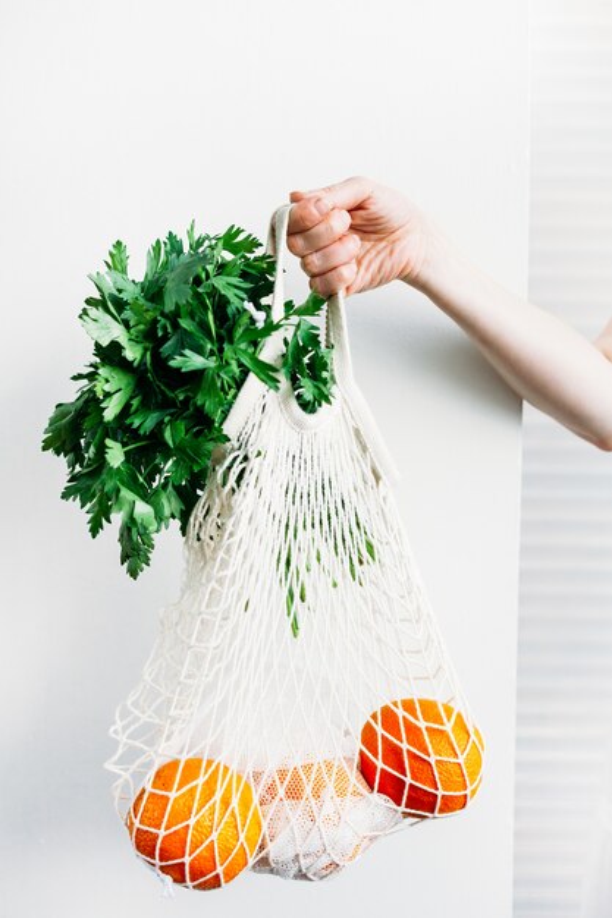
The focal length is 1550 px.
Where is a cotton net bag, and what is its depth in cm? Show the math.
Pixel: (289, 651)
Opposite edges: (272, 868), (289, 206)
Size in pixels = sqrt((289 - 272)^2 + (868 - 206)^2) = 662 px
Real size ≈ 47.2 cm
Distance = focal length * real size / size in pixels = 1550 * 47.2 / 662 = 110.5 cm
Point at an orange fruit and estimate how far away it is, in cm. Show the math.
Pixel: (195, 821)
Opposite edges: (141, 789), (251, 857)
Size in pixels = sqrt((251 - 141)^2 + (857 - 789)^2) = 129 px
Real size ≈ 8.6 cm
Distance = focal length * real size / size in pixels = 1550 * 8.6 / 129 = 103.3 cm
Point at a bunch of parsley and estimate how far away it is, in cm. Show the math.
Pixel: (172, 379)
Opposite edges: (90, 531), (254, 238)
Size in pixels = sqrt((254 - 90)^2 + (531 - 238)^2) = 336 px
Real size ≈ 23.1 cm
Distance = focal length * real size / size in pixels = 1550 * 23.1 / 336 = 106.6 cm
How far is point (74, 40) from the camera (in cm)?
131.6
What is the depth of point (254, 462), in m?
1.086
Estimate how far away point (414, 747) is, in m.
1.065
